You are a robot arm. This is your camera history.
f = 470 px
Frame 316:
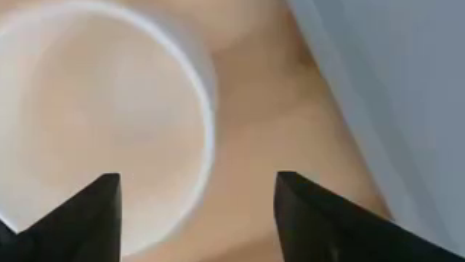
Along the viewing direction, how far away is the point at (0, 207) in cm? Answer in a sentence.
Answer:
The point at (0, 207) has a depth from the camera of 15.3 centimetres.
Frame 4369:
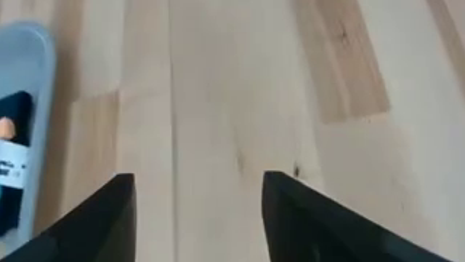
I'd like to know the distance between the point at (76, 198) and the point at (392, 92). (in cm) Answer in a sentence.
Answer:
The Euclidean distance from the point at (76, 198) to the point at (392, 92) measures 21.3 centimetres.
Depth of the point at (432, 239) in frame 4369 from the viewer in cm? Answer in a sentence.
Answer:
The z-distance from the camera to the point at (432, 239) in frame 4369 is 23.7 centimetres.
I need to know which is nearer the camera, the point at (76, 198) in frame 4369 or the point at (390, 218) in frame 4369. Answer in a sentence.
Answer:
Comparing the point at (76, 198) in frame 4369 with the point at (390, 218) in frame 4369, the nearer to the camera is the point at (390, 218) in frame 4369.
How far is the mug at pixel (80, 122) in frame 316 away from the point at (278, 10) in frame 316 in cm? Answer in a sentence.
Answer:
The 3D distance between the mug at pixel (80, 122) in frame 316 and the point at (278, 10) in frame 316 comes to 11.4 centimetres.
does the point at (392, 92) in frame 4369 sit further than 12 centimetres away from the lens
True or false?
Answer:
True.
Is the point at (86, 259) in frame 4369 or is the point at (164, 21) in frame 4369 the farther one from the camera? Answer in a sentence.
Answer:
Between the point at (86, 259) in frame 4369 and the point at (164, 21) in frame 4369, the object deeper in the scene is the point at (164, 21) in frame 4369.
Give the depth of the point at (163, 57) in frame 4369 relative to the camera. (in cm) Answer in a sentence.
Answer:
From the lens, the point at (163, 57) in frame 4369 is about 35.3 centimetres away.
